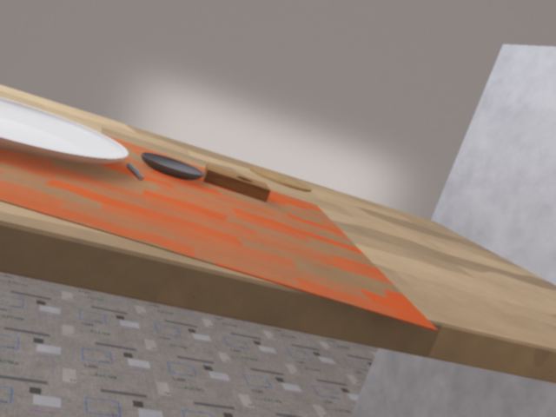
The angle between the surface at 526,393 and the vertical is 0 degrees.
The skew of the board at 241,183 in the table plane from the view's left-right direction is 9 degrees.
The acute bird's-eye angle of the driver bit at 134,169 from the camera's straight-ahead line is 32 degrees.
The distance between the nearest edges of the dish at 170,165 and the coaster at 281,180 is 8.9 inches.
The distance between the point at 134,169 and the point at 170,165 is 4.2 inches.
